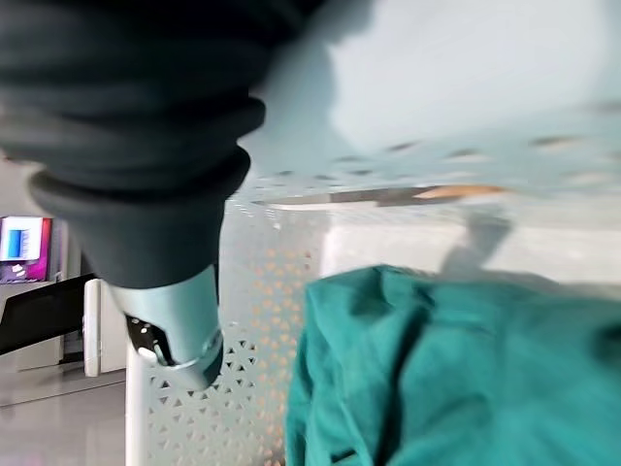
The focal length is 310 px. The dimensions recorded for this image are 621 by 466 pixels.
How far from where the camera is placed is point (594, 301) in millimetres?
102

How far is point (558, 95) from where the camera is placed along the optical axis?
62 mm

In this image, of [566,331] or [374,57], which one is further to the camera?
[566,331]

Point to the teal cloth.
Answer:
[466,368]

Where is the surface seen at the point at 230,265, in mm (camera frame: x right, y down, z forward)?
(-51, 14, 237)

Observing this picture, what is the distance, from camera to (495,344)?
0.364 ft

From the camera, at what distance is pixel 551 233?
154mm

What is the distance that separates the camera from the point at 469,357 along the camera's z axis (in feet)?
0.376

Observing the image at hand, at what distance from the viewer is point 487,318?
11.6 centimetres

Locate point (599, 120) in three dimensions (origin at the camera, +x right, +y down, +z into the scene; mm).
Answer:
(66, -27, 66)

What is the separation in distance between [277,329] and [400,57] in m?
0.222

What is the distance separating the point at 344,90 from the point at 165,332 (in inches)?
3.83

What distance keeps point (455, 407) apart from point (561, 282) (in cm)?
8.8

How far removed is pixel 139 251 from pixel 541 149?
10.6 cm

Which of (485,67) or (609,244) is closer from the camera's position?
(485,67)

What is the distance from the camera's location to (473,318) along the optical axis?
0.119 metres

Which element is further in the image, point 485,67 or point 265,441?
point 265,441

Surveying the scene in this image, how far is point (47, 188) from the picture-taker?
56mm
